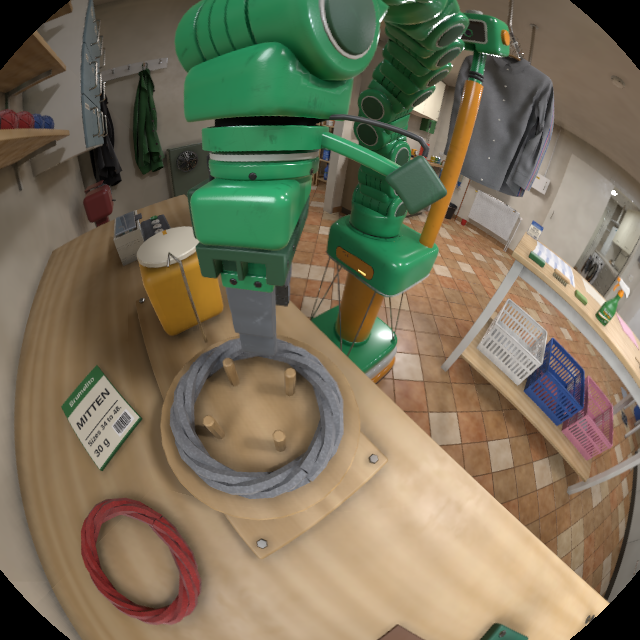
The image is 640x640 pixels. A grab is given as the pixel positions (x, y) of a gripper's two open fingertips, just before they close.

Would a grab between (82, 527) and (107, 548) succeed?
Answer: Yes

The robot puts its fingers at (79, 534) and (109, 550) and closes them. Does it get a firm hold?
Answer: Yes

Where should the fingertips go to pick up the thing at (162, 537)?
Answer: [[111, 491], [122, 525]]

